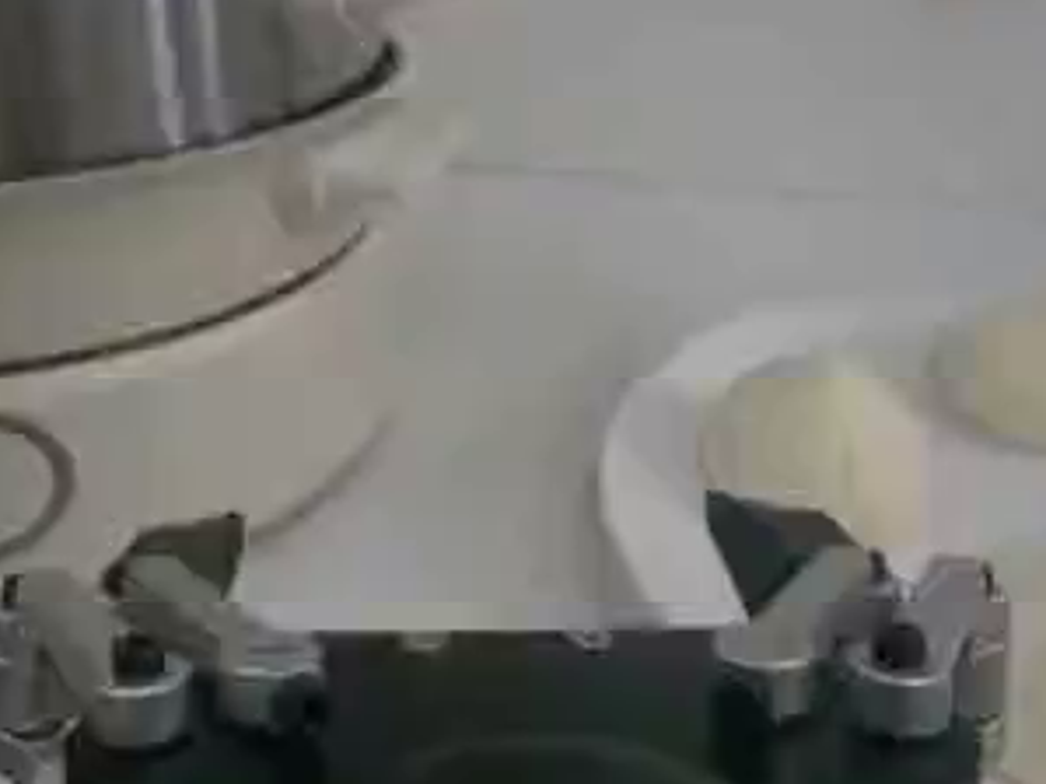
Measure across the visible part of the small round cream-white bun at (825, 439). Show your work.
Actual size ≈ 7.5 cm
Opposite edges: (722, 400), (925, 477)
Apparent size = √((925 - 722)² + (477 - 400)²) = 217 px
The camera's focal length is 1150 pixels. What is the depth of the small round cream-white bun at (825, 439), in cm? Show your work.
Depth = focal length × actual size / apparent size = 1150 × 7.5 / 217 = 39.7 cm
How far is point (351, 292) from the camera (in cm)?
40.4
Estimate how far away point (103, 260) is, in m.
0.326
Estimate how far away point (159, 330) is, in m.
0.343
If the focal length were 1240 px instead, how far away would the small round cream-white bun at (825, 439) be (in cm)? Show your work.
Depth = focal length × actual size / apparent size = 1240 × 7.5 / 217 = 42.9 cm
